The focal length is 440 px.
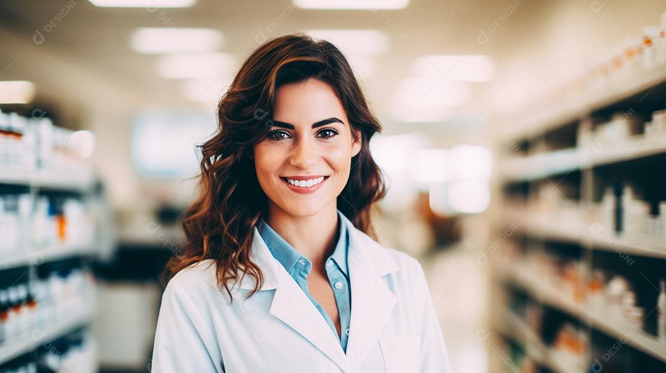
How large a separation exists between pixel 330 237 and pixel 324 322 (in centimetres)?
31

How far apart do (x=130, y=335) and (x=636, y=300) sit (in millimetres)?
3981

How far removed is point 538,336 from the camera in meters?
3.49

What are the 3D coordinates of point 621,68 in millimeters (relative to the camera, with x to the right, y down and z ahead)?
(1392, -572, 2113)

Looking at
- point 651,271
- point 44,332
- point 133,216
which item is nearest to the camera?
point 651,271

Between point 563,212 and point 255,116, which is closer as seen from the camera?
point 255,116

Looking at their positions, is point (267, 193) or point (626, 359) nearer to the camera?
point (267, 193)

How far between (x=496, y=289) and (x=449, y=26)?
2.89 m

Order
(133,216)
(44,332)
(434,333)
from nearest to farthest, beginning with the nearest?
(434,333) < (44,332) < (133,216)

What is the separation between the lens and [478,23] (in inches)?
173

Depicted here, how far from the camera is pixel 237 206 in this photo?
135 cm

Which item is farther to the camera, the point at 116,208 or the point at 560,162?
the point at 116,208

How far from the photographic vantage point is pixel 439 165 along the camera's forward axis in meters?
11.6

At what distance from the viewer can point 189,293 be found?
1.17 metres

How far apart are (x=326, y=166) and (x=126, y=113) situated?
7671mm

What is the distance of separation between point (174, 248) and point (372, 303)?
3.58 meters

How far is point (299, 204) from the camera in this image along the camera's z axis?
1.20 m

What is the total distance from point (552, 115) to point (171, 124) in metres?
6.94

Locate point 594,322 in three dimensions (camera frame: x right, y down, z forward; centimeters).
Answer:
(144, 75, 241)

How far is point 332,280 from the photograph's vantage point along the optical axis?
1.29 meters

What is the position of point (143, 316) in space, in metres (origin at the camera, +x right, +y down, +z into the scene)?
(-1.79, 1.23, 4.14)

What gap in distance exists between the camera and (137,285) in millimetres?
4191

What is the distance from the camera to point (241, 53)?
5.35 meters
